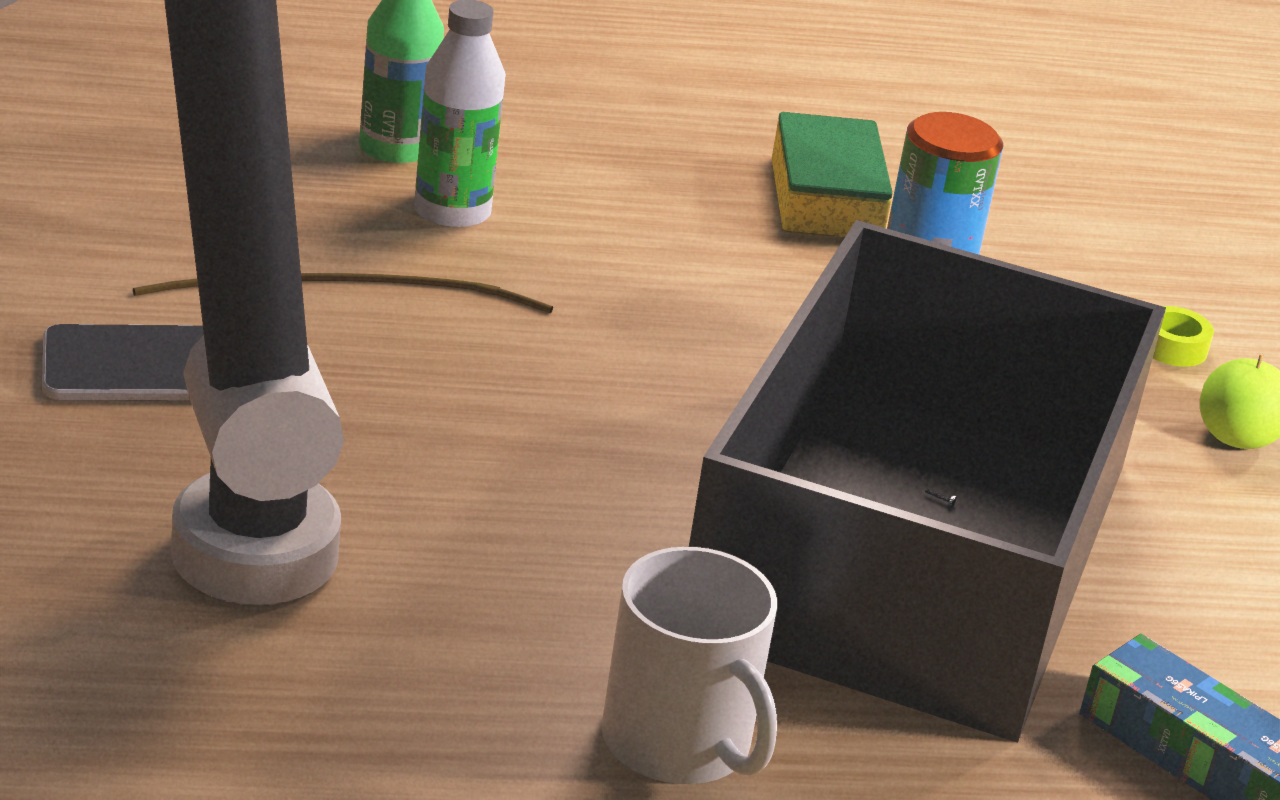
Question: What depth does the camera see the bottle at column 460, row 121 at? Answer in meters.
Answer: 1.77

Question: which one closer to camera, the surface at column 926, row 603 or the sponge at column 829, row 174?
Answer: surface at column 926, row 603

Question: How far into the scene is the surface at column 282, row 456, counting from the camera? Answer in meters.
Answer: 1.39

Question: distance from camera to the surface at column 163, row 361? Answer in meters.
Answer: 1.61

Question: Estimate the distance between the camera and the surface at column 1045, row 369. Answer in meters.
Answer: 1.64

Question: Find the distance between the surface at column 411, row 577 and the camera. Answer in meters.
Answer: 1.47

